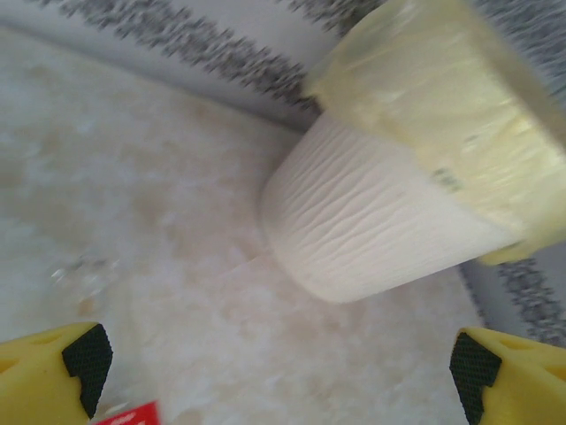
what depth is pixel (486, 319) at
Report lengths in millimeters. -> 715 millimeters.
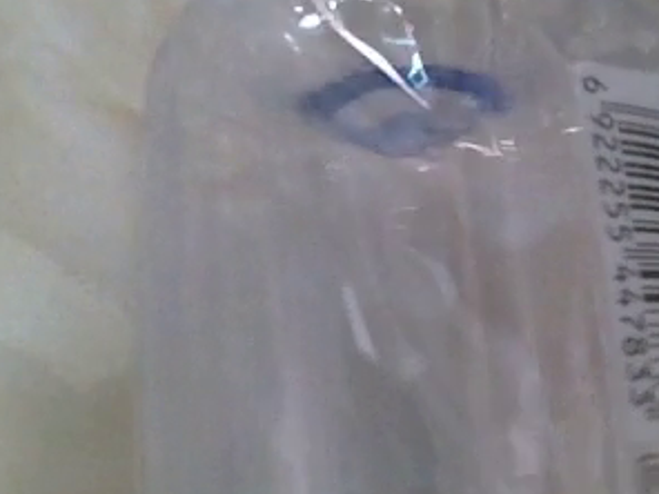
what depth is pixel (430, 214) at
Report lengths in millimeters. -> 121 millimeters.
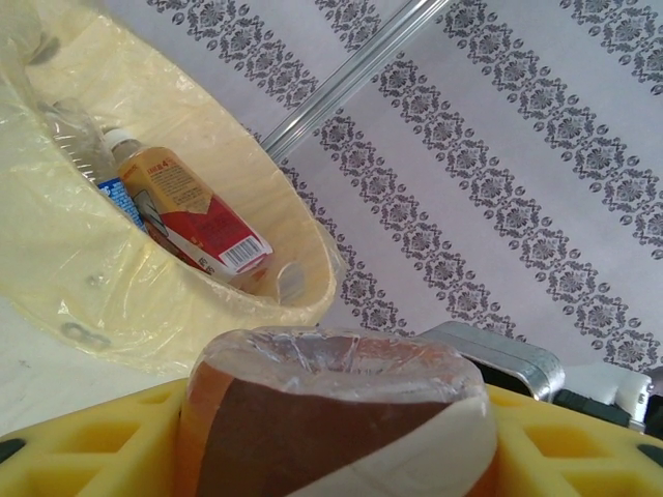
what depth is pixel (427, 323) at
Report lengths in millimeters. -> 657 millimeters.
